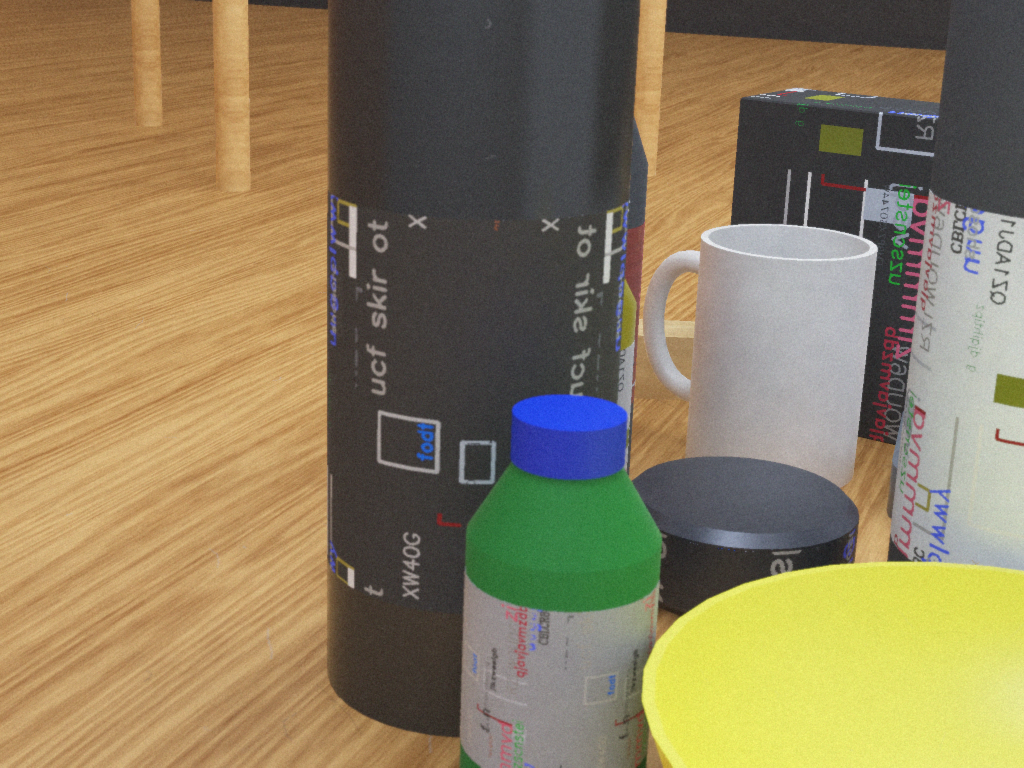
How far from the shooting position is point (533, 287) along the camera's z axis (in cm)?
42.5

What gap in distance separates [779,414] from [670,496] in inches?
4.39

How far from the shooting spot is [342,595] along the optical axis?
47.1 cm

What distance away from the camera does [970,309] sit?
464mm

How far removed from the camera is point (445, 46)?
0.404 metres

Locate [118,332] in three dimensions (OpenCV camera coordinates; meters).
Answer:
(-0.218, -0.029, 0.869)

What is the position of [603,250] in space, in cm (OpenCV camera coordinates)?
(2.6, -3.7, 43.8)

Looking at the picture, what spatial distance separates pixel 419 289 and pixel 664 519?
0.158m

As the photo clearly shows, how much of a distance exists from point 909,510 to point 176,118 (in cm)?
132.4

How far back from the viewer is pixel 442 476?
1.438ft

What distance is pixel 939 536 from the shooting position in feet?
1.595

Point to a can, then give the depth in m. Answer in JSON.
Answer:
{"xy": [741, 524], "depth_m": 0.537}

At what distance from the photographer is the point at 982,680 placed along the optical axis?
17.99 inches

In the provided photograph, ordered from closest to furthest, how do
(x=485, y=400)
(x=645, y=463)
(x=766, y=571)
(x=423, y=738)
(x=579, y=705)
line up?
1. (x=579, y=705)
2. (x=485, y=400)
3. (x=423, y=738)
4. (x=766, y=571)
5. (x=645, y=463)

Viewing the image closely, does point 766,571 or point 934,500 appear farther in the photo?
point 766,571

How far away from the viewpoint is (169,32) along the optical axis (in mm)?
2690

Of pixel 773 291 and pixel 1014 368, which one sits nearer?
pixel 1014 368

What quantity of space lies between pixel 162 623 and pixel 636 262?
233 millimetres
